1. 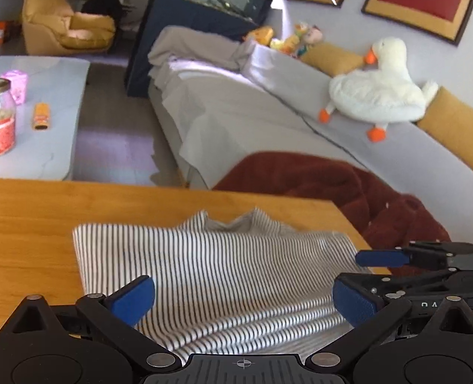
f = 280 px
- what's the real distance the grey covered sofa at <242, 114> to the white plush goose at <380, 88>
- 0.611 metres
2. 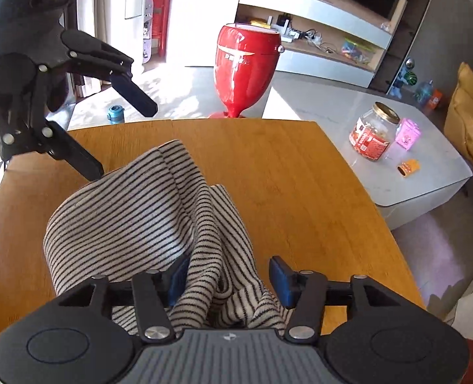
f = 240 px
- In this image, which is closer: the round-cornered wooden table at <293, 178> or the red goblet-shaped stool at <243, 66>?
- the round-cornered wooden table
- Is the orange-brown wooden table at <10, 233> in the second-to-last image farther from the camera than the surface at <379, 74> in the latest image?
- no
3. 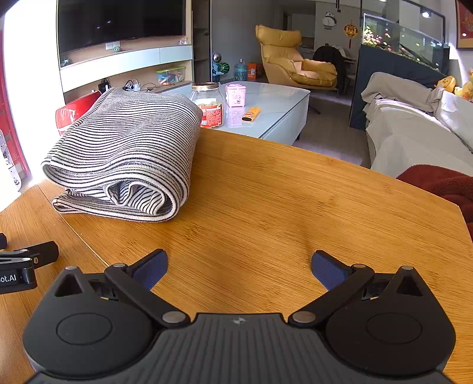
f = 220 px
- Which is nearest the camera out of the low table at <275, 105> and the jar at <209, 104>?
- the jar
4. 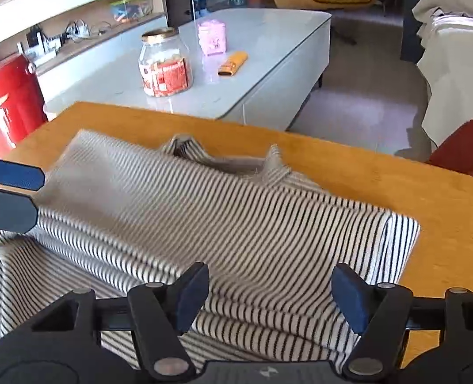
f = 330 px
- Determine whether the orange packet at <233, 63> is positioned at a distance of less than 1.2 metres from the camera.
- yes
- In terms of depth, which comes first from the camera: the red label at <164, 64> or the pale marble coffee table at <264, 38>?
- the red label
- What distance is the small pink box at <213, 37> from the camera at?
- 0.860 metres
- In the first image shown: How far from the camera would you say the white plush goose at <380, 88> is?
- 1.036 metres
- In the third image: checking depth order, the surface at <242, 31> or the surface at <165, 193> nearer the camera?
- the surface at <165, 193>
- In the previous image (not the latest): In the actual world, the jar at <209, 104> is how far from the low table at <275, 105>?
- 0.397 metres
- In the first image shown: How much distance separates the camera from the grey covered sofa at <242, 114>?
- 1.052 metres
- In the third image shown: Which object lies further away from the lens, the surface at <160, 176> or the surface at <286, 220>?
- the surface at <286, 220>
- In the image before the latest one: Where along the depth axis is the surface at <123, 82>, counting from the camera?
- 1.828 metres
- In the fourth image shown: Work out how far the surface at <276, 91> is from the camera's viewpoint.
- 0.846 metres
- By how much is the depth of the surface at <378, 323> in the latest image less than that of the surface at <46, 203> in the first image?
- 0.165 metres
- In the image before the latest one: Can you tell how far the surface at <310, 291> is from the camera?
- 0.132 metres
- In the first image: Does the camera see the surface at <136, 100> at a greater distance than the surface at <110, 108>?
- yes
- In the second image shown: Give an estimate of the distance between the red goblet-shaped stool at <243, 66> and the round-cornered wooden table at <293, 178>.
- 0.678 metres
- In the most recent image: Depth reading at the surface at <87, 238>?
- 0.188 metres
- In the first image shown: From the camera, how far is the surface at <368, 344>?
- 0.061 metres
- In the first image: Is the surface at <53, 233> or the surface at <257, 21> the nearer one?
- the surface at <53, 233>
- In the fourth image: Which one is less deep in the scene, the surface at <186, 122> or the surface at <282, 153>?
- the surface at <282, 153>
